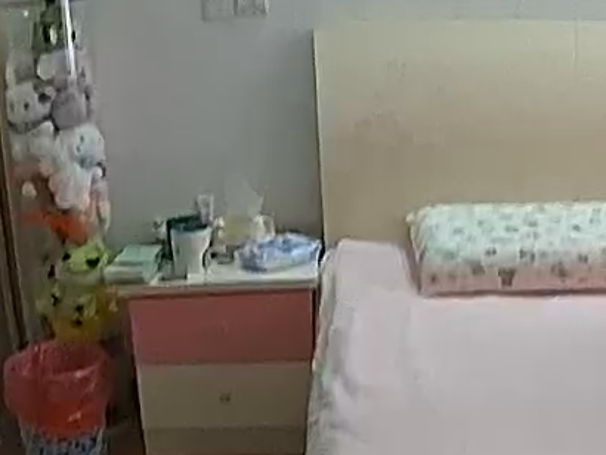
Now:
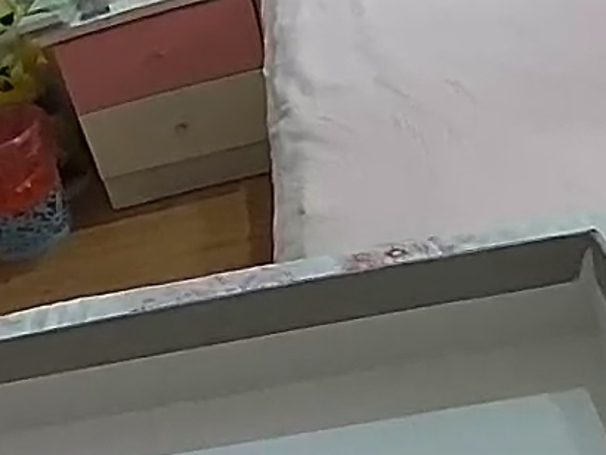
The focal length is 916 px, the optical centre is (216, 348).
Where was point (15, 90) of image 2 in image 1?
[84, 328]
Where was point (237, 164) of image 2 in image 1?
[268, 442]
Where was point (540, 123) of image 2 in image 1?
[538, 448]
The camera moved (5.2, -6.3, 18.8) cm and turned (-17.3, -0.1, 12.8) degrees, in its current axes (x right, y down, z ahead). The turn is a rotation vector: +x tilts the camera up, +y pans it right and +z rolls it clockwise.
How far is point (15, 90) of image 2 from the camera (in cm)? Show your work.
Match in image 1: (84, 328)
Lens distortion: too large to triangulate
Depth by eye ~ 200.5 cm
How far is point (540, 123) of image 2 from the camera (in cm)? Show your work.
Match in image 1: (538, 448)
Lens distortion: too large to triangulate
Depth by eye ~ 98.1 cm
